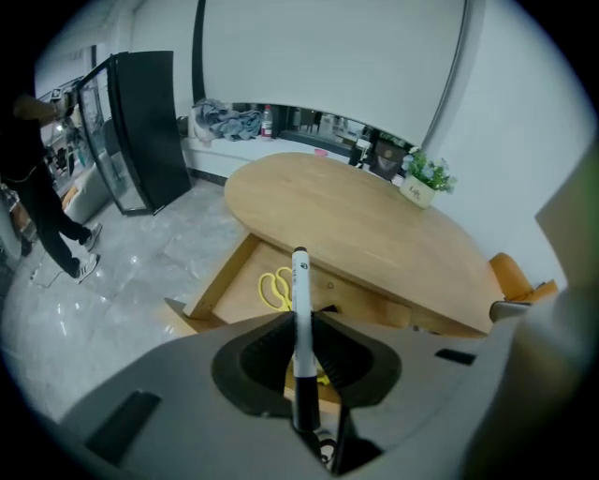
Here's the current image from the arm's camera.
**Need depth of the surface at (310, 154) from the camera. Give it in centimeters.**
52.4cm.

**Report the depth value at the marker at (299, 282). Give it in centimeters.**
11.9cm.

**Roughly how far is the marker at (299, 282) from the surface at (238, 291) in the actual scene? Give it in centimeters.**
19.9cm.

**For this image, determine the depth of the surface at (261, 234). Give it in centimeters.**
21.2cm.

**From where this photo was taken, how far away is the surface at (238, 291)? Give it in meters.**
0.259m.

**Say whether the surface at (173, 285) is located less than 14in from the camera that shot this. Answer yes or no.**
No.

